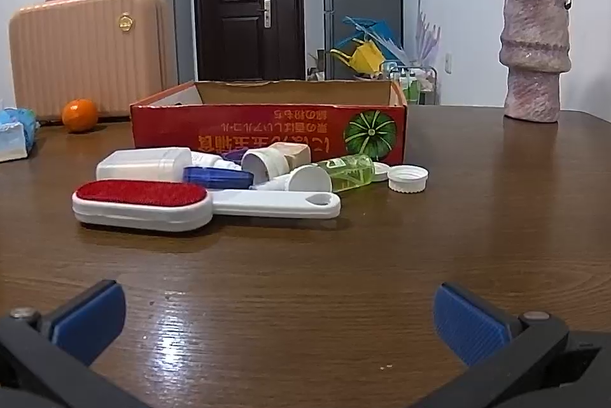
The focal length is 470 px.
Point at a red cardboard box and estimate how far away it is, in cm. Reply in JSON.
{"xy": [214, 117], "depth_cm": 53.3}
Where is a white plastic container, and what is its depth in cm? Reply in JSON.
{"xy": [144, 163], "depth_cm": 43.2}
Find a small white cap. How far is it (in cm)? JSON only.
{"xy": [405, 177], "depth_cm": 44.5}
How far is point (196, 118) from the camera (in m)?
0.536
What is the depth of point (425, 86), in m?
2.203
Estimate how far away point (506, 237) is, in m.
0.347
